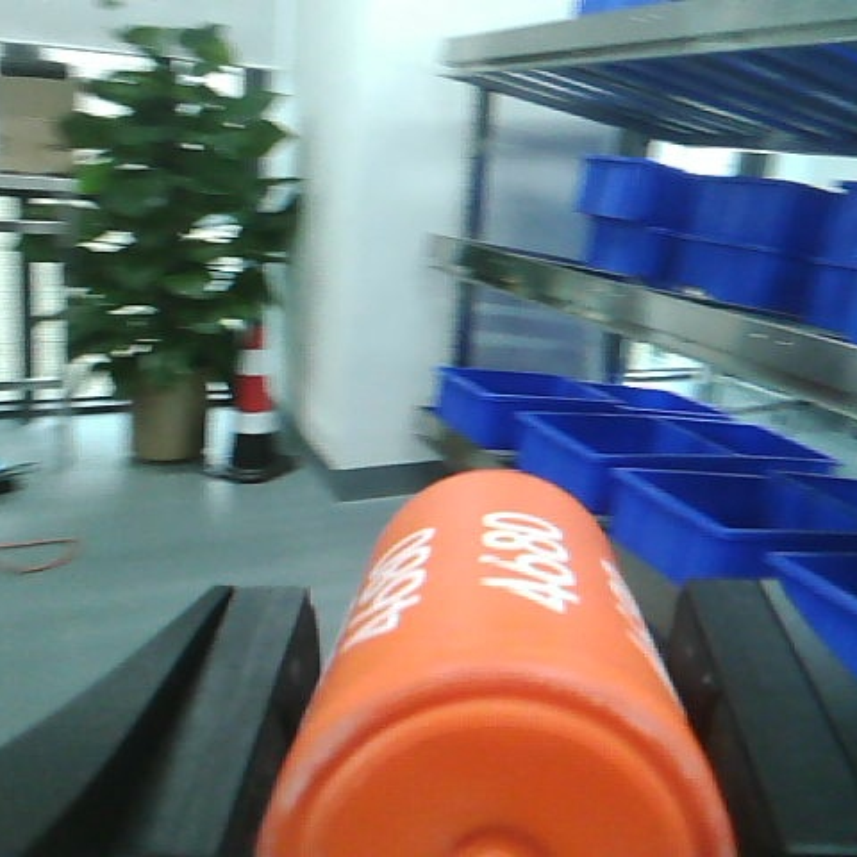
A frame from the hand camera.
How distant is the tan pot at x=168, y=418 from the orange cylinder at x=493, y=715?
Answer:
It's about 278 centimeters.
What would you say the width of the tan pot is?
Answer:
Probably around 21 centimeters.
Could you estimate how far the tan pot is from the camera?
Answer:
That's 270 centimeters.
